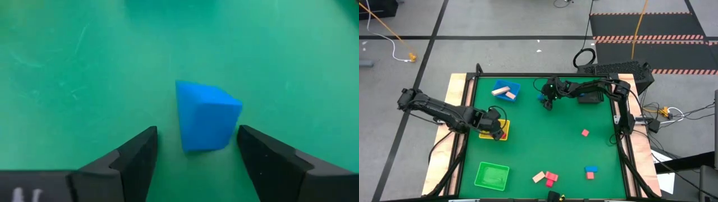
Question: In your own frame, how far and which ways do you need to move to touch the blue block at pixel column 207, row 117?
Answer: Go 0.004 metres to the right, 0.014 metres up and 0.008 metres back.

